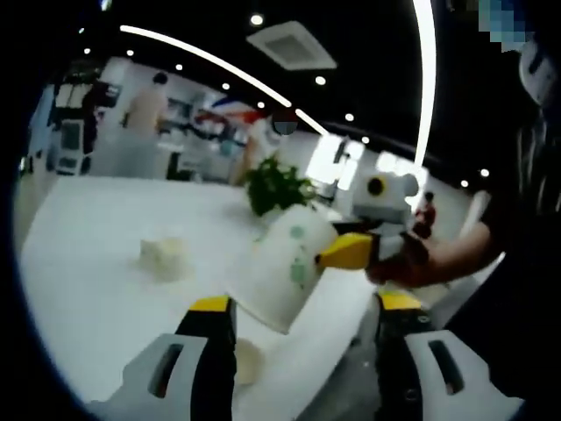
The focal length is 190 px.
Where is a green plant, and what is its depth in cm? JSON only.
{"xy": [275, 184], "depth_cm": 75.9}
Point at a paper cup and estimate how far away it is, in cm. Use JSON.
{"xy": [279, 274], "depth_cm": 10.3}
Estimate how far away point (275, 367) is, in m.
0.249
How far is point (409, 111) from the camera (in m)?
2.690
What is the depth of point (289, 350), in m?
0.300
